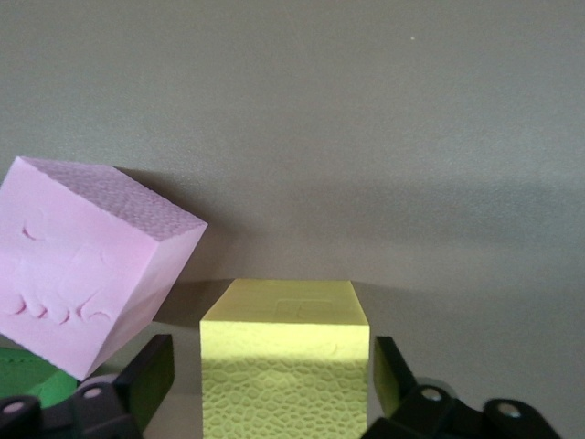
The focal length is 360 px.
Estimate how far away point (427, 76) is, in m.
0.173
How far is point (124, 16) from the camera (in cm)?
17.5
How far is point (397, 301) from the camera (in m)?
0.185
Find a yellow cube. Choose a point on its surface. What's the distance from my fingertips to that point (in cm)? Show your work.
Where the fingertips would meet: at (273, 357), depth ≈ 16.4 cm
Yellow cube: at (285, 343), depth ≈ 12.5 cm
Forward = object depth − fingertip depth = 12.5 − 16.4 = -3.9 cm
Right of the fingertips ≈ 0.7 cm
Down from the fingertips ≈ -2.0 cm
Straight-line distance = √(forward² + right² + down²) = √((-3.9)² + 0.7² + (-2.0)²) = 4.4 cm
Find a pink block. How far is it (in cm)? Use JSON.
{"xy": [96, 249], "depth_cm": 12.7}
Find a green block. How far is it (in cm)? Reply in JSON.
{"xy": [25, 374], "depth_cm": 17.7}
